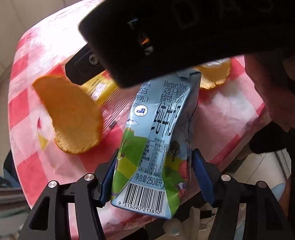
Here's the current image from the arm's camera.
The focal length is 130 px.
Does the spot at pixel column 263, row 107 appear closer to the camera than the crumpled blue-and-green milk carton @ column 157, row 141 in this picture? no
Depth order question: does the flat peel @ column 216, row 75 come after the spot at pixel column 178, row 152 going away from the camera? yes
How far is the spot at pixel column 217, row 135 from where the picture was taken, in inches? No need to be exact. I'd say 6 in.
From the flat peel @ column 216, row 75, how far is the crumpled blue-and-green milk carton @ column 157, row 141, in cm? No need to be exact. I'd say 13 cm.
